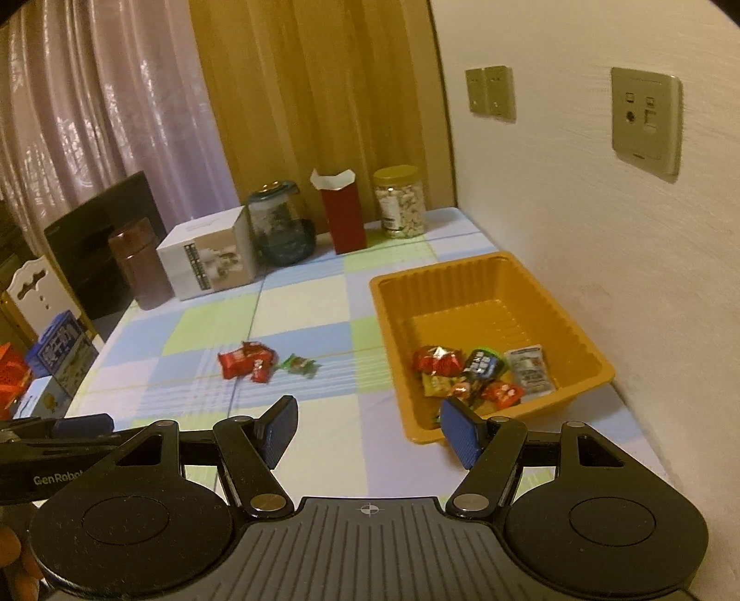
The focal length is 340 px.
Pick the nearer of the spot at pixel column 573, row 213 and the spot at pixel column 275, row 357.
the spot at pixel column 573, row 213
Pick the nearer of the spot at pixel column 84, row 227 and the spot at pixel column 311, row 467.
the spot at pixel column 311, row 467
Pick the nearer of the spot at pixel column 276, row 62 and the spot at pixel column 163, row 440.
the spot at pixel column 163, row 440
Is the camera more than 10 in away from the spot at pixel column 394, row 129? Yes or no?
yes
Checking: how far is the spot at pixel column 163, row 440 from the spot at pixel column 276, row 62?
approx. 30.0 in
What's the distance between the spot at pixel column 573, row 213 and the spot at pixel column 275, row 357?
approx. 17.5 in
